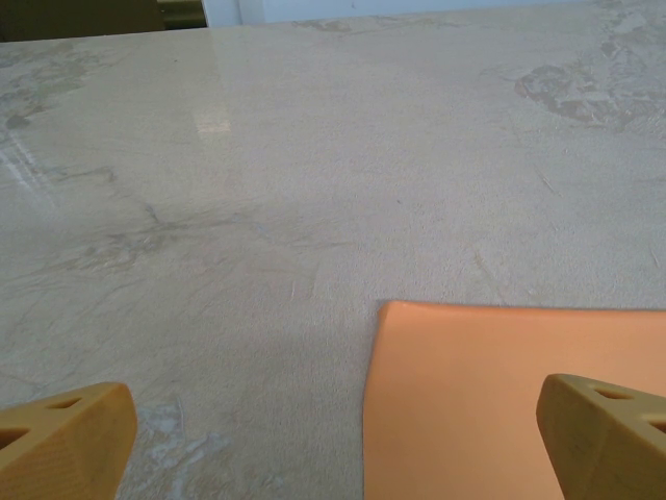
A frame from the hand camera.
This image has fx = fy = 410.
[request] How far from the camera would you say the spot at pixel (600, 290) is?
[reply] 18.8 centimeters
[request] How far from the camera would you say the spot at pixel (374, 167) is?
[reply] 24.6 centimeters
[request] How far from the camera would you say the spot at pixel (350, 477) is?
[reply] 14.2 centimeters
